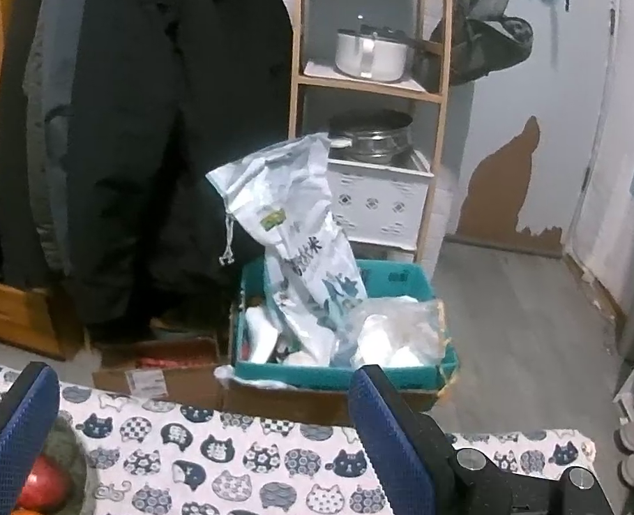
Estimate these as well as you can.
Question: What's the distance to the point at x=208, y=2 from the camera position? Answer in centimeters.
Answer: approx. 59.7 cm

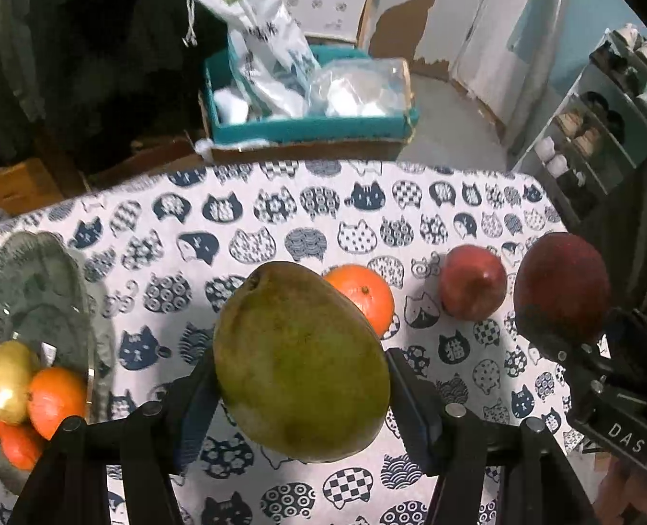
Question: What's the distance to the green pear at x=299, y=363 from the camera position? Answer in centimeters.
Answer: approx. 7.6 cm

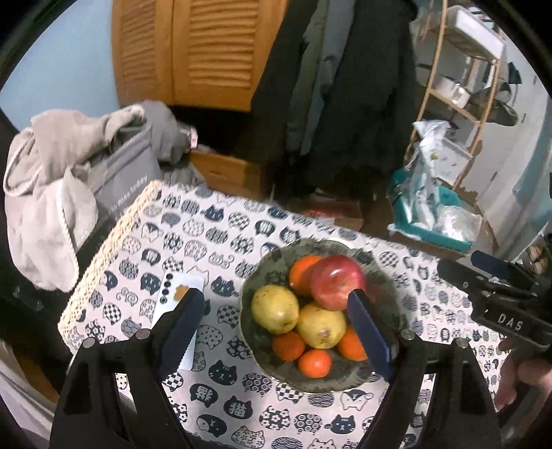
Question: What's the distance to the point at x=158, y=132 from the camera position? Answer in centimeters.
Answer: approx. 55.9 cm

